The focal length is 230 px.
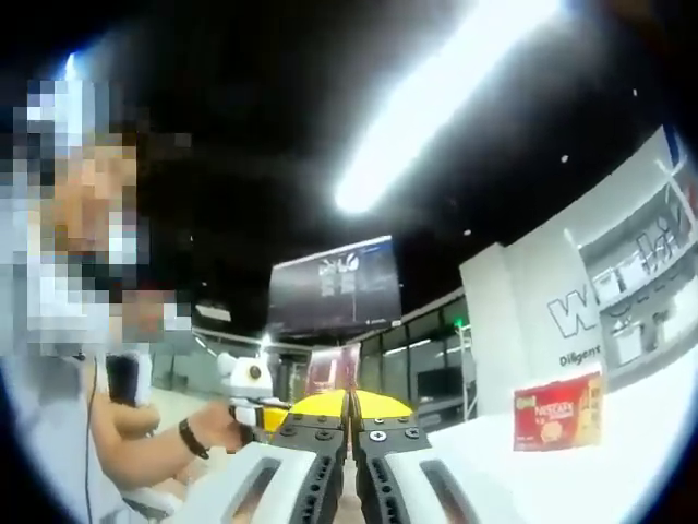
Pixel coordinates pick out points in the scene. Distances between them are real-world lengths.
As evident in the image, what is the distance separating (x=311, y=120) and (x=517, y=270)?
2781 millimetres

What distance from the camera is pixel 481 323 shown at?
2447mm

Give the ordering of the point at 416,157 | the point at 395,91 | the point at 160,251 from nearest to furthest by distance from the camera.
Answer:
1. the point at 395,91
2. the point at 416,157
3. the point at 160,251

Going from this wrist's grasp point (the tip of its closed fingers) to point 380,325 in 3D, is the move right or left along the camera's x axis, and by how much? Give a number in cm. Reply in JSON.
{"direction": "right", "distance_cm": 8.7}

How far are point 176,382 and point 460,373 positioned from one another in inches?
226.85

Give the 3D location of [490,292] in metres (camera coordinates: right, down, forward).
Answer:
(1.701, 0.109, 2.446)

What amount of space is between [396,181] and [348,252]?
144.0 centimetres

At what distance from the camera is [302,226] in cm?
252.2

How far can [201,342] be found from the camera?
174.71 inches

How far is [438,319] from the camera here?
3925mm

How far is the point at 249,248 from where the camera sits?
2815 millimetres

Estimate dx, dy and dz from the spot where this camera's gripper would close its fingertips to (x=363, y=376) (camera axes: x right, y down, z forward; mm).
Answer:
(306, 2193, 5137)

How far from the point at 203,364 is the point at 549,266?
6.414 meters

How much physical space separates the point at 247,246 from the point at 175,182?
129.3 centimetres

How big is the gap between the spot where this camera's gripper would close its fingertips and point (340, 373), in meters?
0.688

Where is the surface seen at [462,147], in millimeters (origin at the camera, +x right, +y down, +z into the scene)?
(1001, -1205, 1619)

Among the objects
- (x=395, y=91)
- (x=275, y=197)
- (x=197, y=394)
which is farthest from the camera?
(x=197, y=394)

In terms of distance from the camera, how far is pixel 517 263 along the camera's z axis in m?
2.333

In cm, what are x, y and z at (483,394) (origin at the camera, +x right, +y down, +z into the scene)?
(153.6, 128.7, 211.5)

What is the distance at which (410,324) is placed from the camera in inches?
177.23

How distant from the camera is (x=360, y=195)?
6.314ft

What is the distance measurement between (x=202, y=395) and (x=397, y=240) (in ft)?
16.512

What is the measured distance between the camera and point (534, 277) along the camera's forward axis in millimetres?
2085

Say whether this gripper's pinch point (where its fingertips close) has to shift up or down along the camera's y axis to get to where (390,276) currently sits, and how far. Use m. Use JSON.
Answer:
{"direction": "up", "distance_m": 0.077}

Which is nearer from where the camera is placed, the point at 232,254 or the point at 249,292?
the point at 232,254

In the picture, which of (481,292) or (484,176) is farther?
(481,292)

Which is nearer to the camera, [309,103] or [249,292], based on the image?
[309,103]
